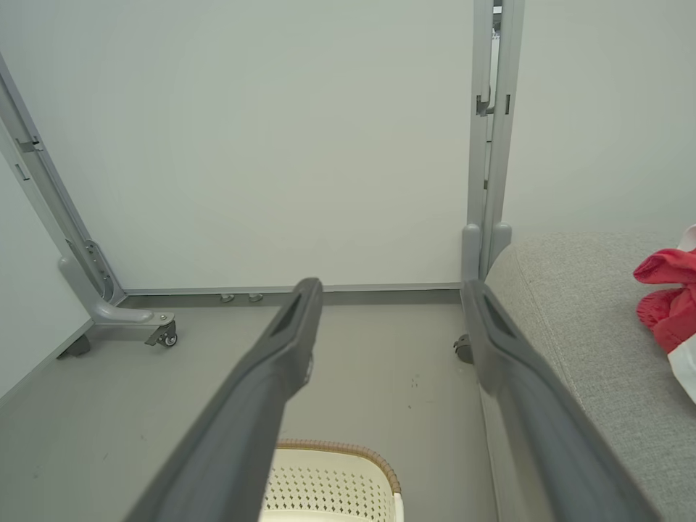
Q1. Distance from camera: which is greater, pixel (367, 483) or pixel (404, 378)?
A1. Pixel (404, 378)

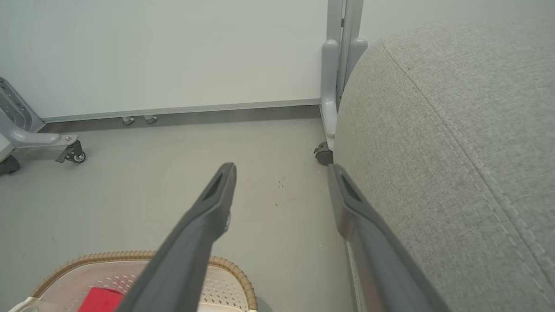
Q2. Distance from camera: which is greater, pixel (345, 184) or pixel (451, 167)?
A2. Pixel (451, 167)

